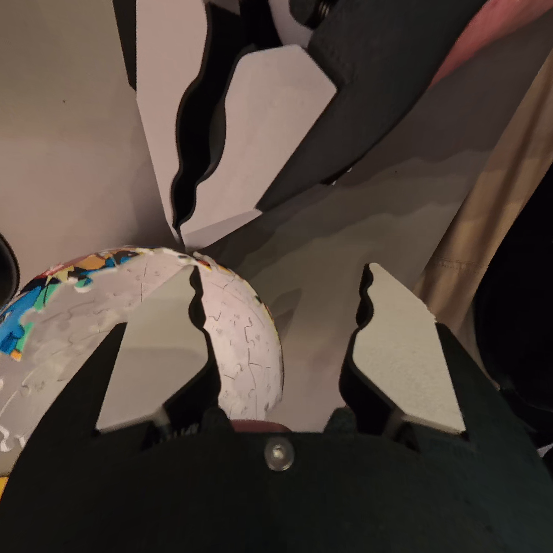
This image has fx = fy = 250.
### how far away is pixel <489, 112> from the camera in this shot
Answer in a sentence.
In this image, the depth of pixel <489, 112> is roughly 0.178 m.

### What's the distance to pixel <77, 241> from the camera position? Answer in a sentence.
Relative to the camera, pixel <77, 241> sits at a depth of 0.157 m.

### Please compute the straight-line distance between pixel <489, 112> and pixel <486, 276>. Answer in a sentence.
Pixel <486, 276> lies at a distance from pixel <489, 112> of about 0.162 m.

